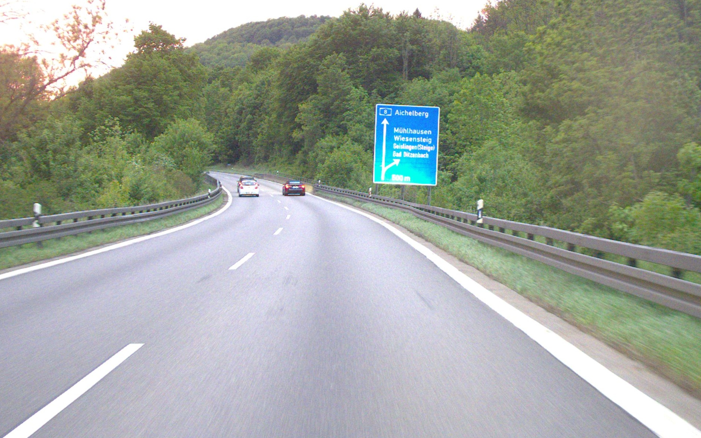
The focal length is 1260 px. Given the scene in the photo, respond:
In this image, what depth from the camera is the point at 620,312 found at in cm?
1341

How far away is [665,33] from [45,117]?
25.0 m

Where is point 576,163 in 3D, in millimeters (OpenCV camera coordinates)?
(8210, -2012, 45871)

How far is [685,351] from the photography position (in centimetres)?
1029

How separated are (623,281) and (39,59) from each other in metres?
43.8

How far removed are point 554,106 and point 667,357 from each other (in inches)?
1509

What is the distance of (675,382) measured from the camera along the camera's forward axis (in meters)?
10.2

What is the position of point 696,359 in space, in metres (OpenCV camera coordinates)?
(2.74, 1.10, 10.00)

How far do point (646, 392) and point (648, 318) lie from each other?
3.04 m

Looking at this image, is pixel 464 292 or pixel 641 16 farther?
pixel 641 16

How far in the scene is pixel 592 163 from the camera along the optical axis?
44.5 meters

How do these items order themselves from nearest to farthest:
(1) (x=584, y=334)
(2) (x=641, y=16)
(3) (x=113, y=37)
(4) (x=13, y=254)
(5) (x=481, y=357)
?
(5) (x=481, y=357) → (1) (x=584, y=334) → (4) (x=13, y=254) → (2) (x=641, y=16) → (3) (x=113, y=37)

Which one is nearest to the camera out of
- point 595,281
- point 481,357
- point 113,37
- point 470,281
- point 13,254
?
point 481,357

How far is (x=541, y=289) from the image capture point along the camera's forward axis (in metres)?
17.8

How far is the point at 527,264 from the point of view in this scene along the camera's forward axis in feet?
73.0

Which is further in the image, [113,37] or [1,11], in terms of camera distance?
[113,37]

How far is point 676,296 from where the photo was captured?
12.6 m

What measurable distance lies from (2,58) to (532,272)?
34.0 metres

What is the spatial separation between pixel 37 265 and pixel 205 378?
56.5 ft

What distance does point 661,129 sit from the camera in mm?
45886

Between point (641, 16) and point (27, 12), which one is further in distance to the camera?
point (27, 12)

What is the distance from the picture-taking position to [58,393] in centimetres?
975

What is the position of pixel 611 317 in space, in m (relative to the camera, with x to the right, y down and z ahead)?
(2.74, 1.03, 13.25)
